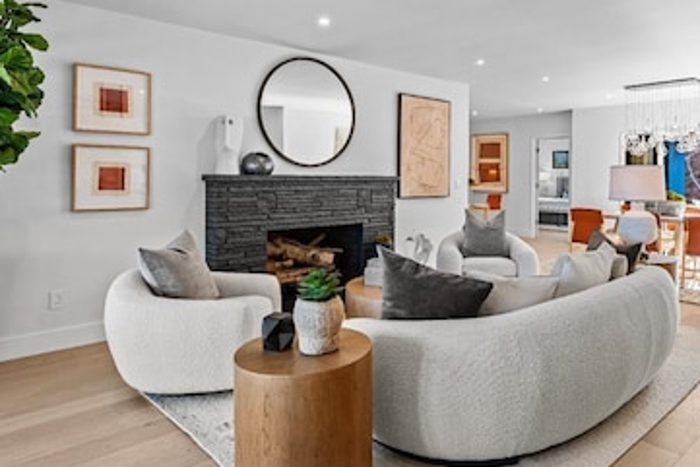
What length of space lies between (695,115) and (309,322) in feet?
24.0

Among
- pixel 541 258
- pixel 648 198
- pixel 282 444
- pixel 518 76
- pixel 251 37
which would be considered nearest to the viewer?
pixel 282 444

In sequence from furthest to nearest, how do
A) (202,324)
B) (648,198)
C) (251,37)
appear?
(251,37) > (648,198) > (202,324)

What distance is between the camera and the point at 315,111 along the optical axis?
4.99 meters

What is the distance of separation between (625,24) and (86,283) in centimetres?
438

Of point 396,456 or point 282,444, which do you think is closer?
point 282,444

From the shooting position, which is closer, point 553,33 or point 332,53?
point 553,33

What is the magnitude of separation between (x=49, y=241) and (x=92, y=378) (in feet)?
3.48

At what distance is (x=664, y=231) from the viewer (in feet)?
19.1

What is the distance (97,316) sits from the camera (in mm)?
4188

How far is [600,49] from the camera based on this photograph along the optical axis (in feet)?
13.9

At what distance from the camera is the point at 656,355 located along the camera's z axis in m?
2.53

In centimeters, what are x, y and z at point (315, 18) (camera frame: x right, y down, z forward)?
(-24, -162, 382)

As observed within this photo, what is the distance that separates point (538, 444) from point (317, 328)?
40.6 inches

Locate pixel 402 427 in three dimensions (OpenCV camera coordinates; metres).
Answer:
(0.23, 0.77, 2.16)

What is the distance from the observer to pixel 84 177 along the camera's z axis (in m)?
3.98

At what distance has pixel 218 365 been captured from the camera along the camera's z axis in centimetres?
288

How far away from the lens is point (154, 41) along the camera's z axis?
414cm

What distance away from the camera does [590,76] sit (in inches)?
215

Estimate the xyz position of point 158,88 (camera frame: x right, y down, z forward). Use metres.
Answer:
(-1.43, -1.14, 4.19)

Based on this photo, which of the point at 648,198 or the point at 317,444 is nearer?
the point at 317,444

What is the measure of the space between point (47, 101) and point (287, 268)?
2.22 metres

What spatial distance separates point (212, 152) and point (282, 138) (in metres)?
0.63
